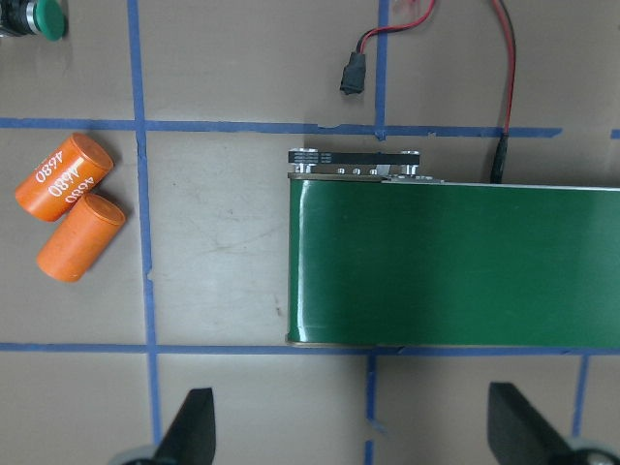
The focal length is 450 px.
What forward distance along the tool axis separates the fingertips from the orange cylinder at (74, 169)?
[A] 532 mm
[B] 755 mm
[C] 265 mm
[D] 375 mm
[C] 265 mm
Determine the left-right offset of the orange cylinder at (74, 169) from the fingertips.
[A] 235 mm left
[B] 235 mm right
[A] 235 mm left
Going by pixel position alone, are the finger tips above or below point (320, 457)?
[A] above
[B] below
[A] above
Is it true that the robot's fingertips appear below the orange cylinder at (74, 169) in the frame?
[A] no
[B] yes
[B] yes
